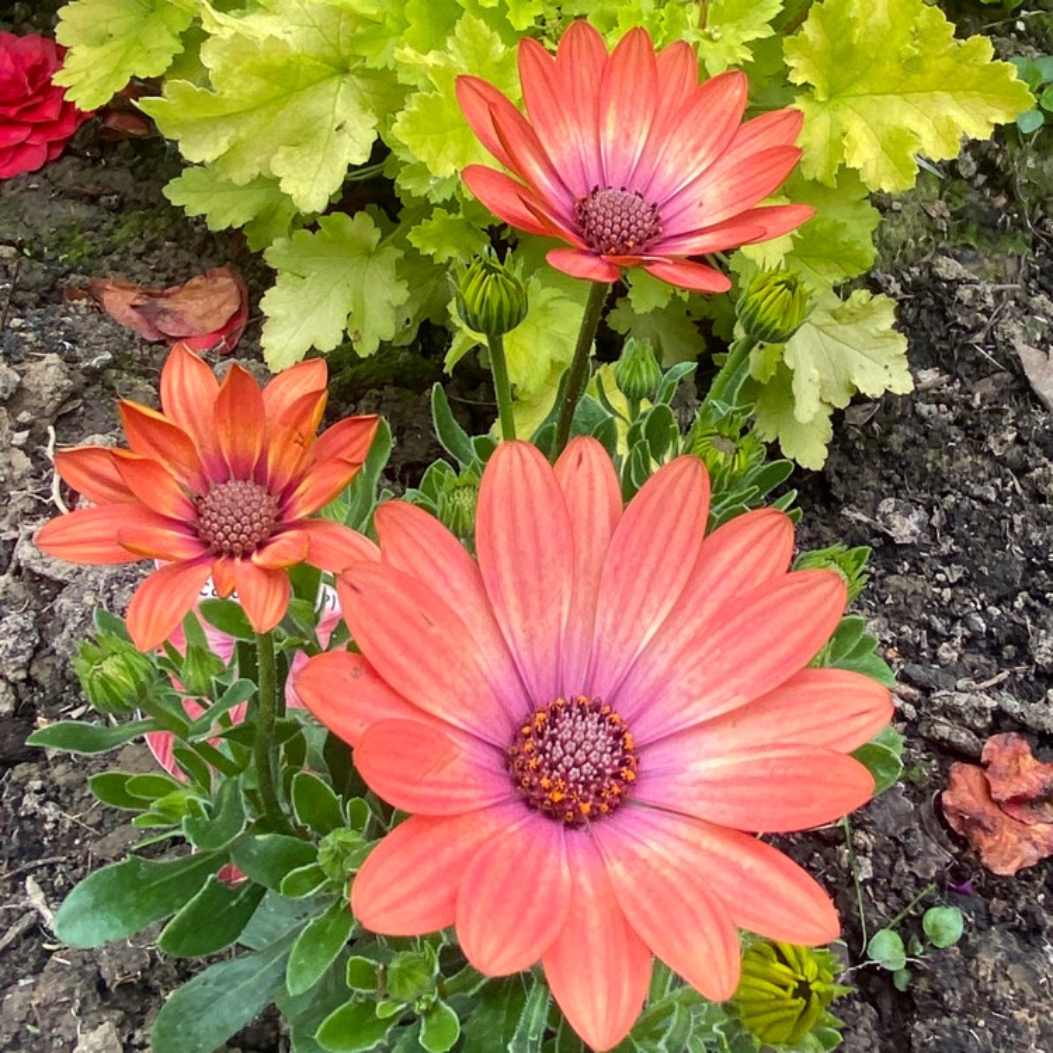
A string stretched from the fallen dry leaf near (180, 309) to the coral flower petal near (527, 560) would measure 215mm.
The camera sees the fallen dry leaf near (180, 309) at a depth of 405mm.
Of the two, the point at (580, 861) and the point at (1007, 152), the one nearest the camera is the point at (580, 861).
The actual distance between the point at (1034, 866) and the point at (1007, 152) is close to 201mm.
Measured in 3D, the distance from the point at (580, 861) to the point at (719, 673) is 28mm.
The range from the camera to the coral flower petal near (527, 560) is 212mm.
The z-distance from the camera to the point at (1034, 866) is 333mm.
